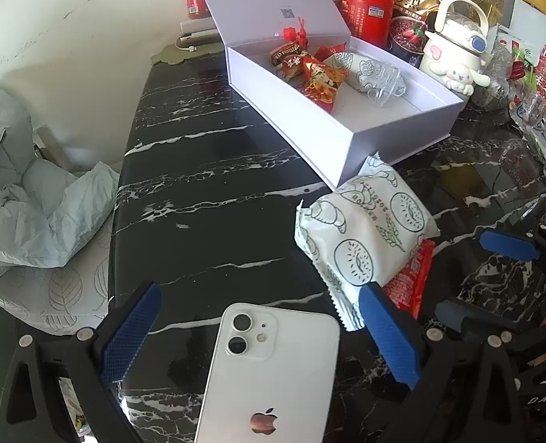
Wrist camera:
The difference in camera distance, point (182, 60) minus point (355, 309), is 23 cm.
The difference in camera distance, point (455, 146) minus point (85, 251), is -20 cm.
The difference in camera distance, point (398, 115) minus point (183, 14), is -11 cm.
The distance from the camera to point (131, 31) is 36 cm.
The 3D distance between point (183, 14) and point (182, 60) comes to 17 cm.
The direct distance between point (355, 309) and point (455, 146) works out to 27 cm.
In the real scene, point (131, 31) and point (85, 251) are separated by 53 cm, point to point.
